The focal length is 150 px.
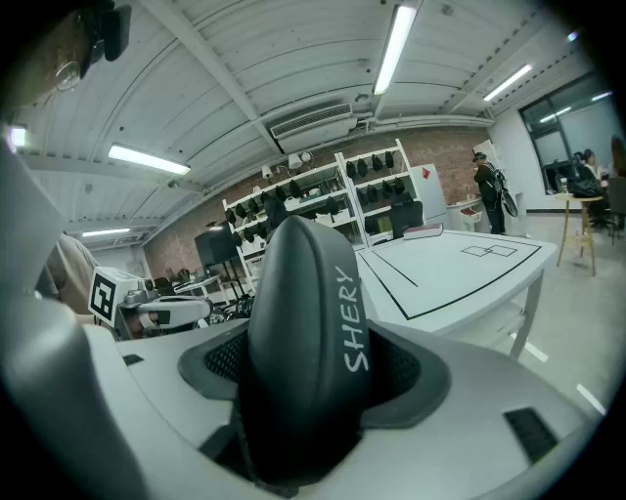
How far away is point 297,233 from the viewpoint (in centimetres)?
8.7

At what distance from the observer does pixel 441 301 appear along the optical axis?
9.53 inches

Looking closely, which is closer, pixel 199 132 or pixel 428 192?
pixel 199 132

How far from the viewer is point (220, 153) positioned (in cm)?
212.4

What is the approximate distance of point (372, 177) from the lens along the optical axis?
2.453 m

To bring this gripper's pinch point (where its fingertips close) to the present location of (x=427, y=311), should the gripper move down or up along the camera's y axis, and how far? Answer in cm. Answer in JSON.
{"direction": "down", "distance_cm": 7.4}

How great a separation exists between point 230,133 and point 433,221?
329.4 centimetres

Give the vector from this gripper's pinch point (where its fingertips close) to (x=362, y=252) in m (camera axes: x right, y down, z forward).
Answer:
(0.314, -0.025, 0.777)

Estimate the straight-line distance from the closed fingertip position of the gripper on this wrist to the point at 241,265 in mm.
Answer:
3216

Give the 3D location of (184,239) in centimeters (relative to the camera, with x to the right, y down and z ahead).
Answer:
(-344.8, -22.1, 324.1)

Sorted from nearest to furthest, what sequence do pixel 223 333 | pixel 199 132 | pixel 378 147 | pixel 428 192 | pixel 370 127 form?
pixel 223 333 < pixel 199 132 < pixel 428 192 < pixel 370 127 < pixel 378 147

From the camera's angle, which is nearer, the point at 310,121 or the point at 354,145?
the point at 310,121

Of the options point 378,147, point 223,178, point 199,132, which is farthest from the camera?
point 223,178

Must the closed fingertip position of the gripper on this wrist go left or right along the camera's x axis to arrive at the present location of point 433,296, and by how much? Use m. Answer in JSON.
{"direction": "right", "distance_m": 0.280}

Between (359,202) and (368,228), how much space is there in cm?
38.5

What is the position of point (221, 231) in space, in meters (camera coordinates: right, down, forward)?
(-1.753, -0.309, 2.579)

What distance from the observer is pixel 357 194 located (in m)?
1.976

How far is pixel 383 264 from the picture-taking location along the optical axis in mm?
579

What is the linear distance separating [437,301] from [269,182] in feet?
8.280

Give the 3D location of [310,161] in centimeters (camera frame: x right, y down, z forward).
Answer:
(-3.8, -164.1, 256.9)

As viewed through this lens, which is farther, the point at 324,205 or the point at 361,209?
the point at 324,205

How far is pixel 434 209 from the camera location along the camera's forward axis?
6.225 ft

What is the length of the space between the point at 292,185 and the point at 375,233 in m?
1.510

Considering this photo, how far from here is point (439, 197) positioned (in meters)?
1.857

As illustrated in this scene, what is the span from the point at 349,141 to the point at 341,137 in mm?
204

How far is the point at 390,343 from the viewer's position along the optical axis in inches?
2.64

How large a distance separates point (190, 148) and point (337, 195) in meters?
2.429
